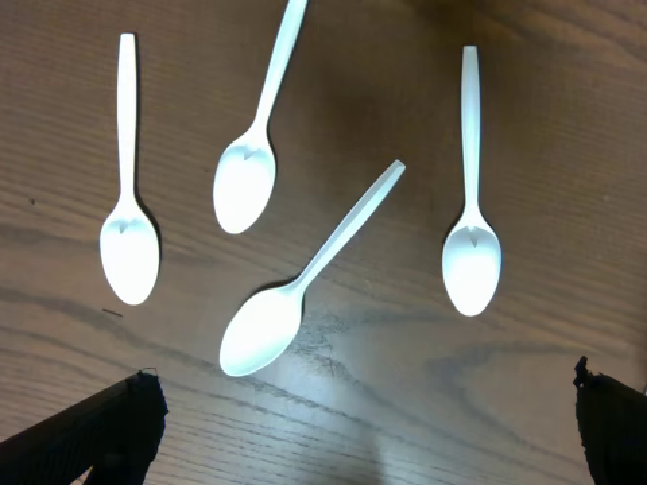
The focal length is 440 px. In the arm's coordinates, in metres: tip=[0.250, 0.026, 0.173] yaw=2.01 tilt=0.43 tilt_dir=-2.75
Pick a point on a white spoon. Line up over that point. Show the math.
White spoon: pixel (472, 247)
Where the gripper would land: (357, 287)
Offset right in the picture ≈ 0.073 m
Offset up in the picture ≈ 0.026 m
Picture right, in the arm's axes = (cos(yaw), sin(yaw)) = (cos(2.01), sin(2.01)) = (-0.425, 0.905)
Picture up, in the arm's axes = (-sin(yaw), cos(yaw)) = (-0.905, -0.425)
Move = offset right × picture right + offset up × picture up = 0.073 × (-0.425, 0.905) + 0.026 × (-0.905, -0.425) = (-0.055, 0.055) m
Goal = tip + move = (0.250, 0.026) + (-0.055, 0.055) = (0.195, 0.081) m
Distance to move = √((-0.055)² + 0.055²) = 0.078 m
Lined up to begin with (within 0.02 m)? 0.078 ≥ 0.02, so no
